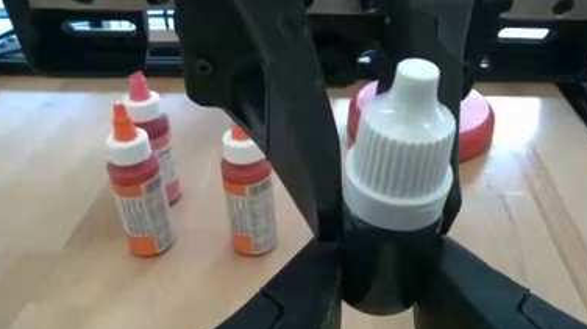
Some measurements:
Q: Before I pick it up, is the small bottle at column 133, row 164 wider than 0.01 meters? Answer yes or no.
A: yes
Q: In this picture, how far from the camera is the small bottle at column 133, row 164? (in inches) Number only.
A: 13.2
